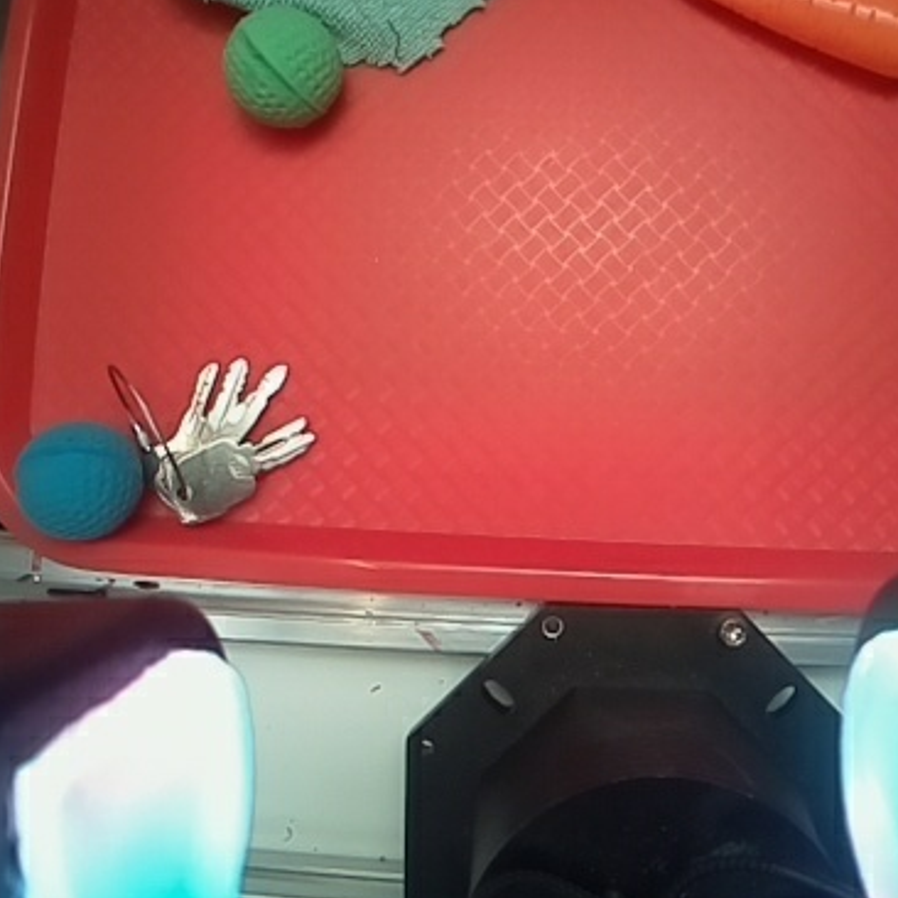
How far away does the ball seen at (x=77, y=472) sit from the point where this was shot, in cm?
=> 25.9 centimeters
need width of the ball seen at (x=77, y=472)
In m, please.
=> 0.041 meters
